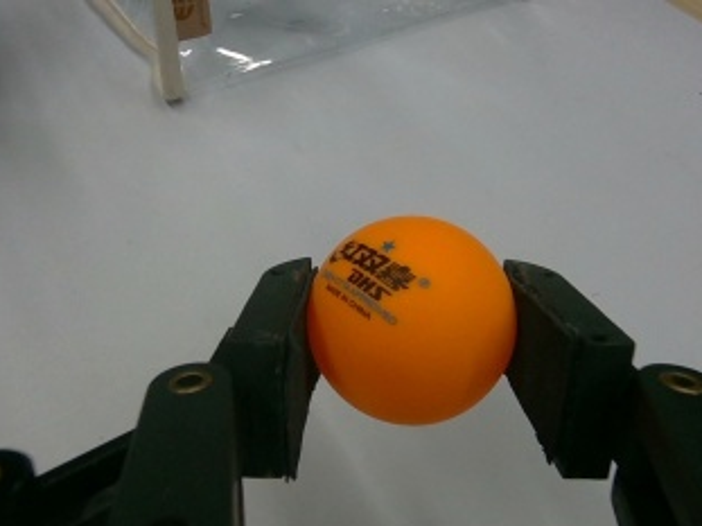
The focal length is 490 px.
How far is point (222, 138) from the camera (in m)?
0.231
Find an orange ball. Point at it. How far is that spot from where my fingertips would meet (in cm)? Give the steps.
Where the fingertips would meet: pixel (405, 299), depth ≈ 11.2 cm
Orange ball: pixel (411, 321), depth ≈ 6.6 cm
Ahead = object depth − fingertip depth = 6.6 − 11.2 = -4.6 cm
Right of the fingertips ≈ -0.3 cm
Down from the fingertips ≈ 0.0 cm
Straight-line distance = √(ahead² + right² + down²) = √((-4.6)² + (-0.3)² + 0.0²) = 4.6 cm
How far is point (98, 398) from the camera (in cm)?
16.1
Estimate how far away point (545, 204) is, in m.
0.226
